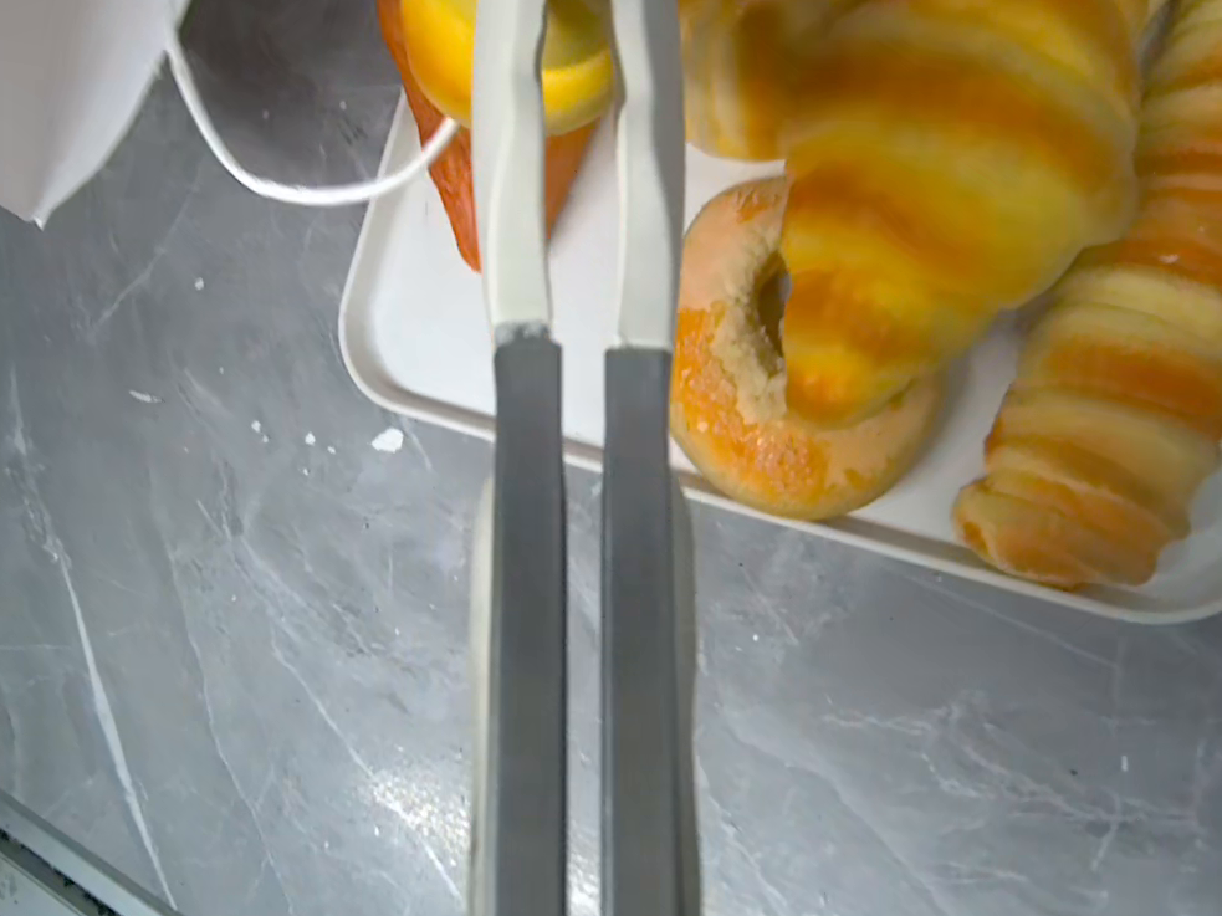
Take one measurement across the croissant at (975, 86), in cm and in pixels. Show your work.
Real size ≈ 7.0 cm
Edges: (830, 32), (1134, 145)
Size in the image = √((1134 − 830)² + (145 − 32)²) = 324 px
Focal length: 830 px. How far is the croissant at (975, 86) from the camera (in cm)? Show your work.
Depth = focal length × real size ÷ size in the image = 830 × 7.0 ÷ 324 = 17.9 cm
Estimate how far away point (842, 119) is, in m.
0.19
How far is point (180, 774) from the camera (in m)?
0.33
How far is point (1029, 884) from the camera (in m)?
0.23
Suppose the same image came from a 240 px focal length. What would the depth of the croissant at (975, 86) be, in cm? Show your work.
Depth = focal length × real size ÷ size in the image = 240 × 7.0 ÷ 324 = 5.2 cm
